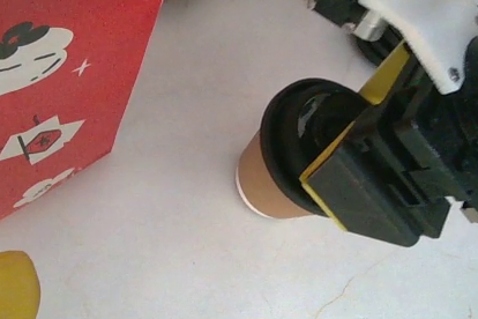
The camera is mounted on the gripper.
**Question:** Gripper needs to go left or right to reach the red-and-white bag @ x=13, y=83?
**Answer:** Easy: left.

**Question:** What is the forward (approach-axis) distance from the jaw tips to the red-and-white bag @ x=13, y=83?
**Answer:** Around 6.1 centimeters forward.

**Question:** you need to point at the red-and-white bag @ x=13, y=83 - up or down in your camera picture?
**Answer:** Up, in the image.

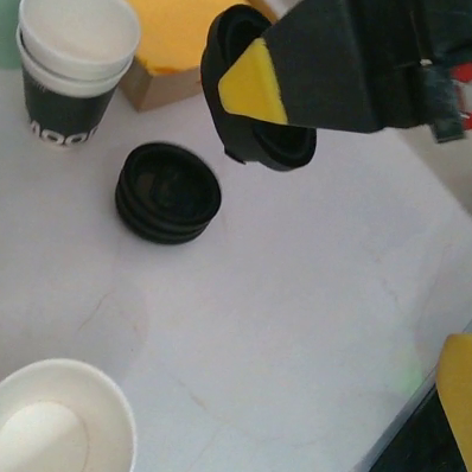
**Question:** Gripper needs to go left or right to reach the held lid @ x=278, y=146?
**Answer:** Easy: right.

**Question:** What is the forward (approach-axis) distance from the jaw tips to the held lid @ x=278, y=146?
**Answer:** Around 14.0 centimeters forward.

